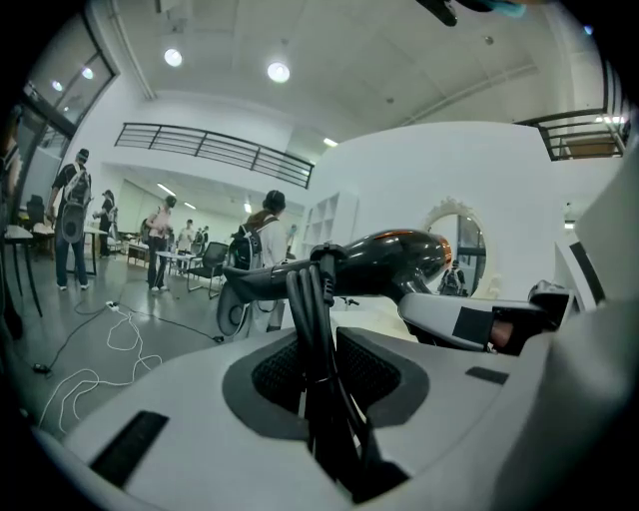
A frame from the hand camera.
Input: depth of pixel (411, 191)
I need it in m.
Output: 1.050 m.
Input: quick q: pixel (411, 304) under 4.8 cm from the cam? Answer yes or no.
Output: No.
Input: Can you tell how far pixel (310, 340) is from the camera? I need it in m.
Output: 0.093 m.
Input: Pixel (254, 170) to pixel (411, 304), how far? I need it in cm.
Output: 421.1 cm.
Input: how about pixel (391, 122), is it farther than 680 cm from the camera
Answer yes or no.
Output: No.
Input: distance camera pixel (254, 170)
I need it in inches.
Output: 130.2 in.
